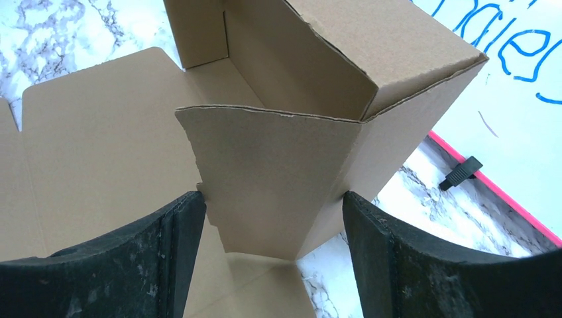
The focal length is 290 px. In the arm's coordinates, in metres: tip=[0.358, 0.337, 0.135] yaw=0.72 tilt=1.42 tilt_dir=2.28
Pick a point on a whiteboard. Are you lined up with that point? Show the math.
Whiteboard: at (500, 122)
Going straight down, the gripper lands at: (272, 197)
Error right in the image ≈ 0.205 m
Error up in the image ≈ 0.099 m
Image right, in the arm's axes = (cos(yaw), sin(yaw)) = (cos(0.72), sin(0.72)) = (0.752, 0.659)
Image up, in the arm's axes = (-sin(yaw), cos(yaw)) = (-0.659, 0.752)
Move = error right * image right + error up * image up = 0.205 * (0.752, 0.659) + 0.099 * (-0.659, 0.752) = (0.089, 0.210) m
New position = tip + move = (0.358, 0.337) + (0.089, 0.210) = (0.447, 0.547) m
Distance to move = sqrt(0.089^2 + 0.210^2) = 0.228 m
Lined up (within 0.02 m)? 0.228 >= 0.02, so no
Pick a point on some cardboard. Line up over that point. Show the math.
Cardboard: at (356, 69)
Going straight down, the gripper lands at: (272, 197)
Error right in the image ≈ 0.025 m
Error up in the image ≈ 0.014 m
Image right, in the arm's axes = (cos(yaw), sin(yaw)) = (cos(0.72), sin(0.72)) = (0.752, 0.659)
Image up, in the arm's axes = (-sin(yaw), cos(yaw)) = (-0.659, 0.752)
Move = error right * image right + error up * image up = 0.025 * (0.752, 0.659) + 0.014 * (-0.659, 0.752) = (0.010, 0.027) m
New position = tip + move = (0.358, 0.337) + (0.010, 0.027) = (0.368, 0.364) m
Distance to move = sqrt(0.010^2 + 0.027^2) = 0.029 m
Already lined up (within 0.02 m)? 0.029 >= 0.02, so no
